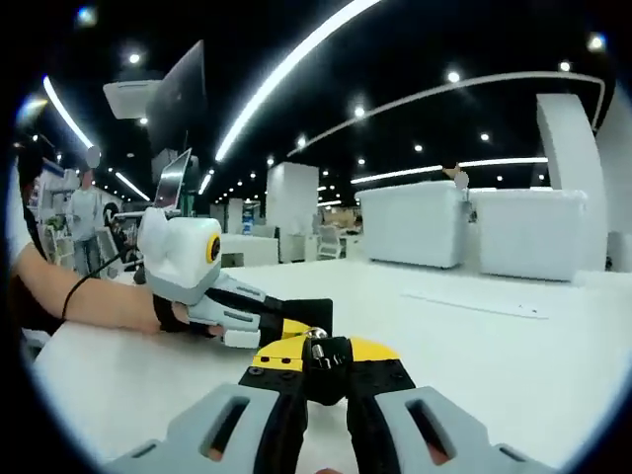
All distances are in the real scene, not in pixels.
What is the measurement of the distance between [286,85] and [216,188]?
11.311 feet

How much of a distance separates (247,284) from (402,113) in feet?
12.713

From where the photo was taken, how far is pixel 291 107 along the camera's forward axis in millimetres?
2964

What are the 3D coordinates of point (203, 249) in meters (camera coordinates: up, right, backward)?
(-0.010, -0.102, -0.151)

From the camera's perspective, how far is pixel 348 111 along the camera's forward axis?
3087 mm

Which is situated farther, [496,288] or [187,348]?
[496,288]

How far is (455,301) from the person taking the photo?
305 millimetres

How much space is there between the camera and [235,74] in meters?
1.878

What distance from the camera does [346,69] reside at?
2.102 meters

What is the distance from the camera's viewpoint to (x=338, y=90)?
256.1 centimetres

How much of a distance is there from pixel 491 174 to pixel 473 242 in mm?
4895

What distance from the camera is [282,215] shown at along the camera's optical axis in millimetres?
4563

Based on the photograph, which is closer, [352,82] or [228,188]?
[352,82]

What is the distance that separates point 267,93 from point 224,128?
1540 millimetres

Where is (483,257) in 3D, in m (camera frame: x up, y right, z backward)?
(-0.059, 0.451, -0.478)

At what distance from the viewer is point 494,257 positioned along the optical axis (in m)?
0.449
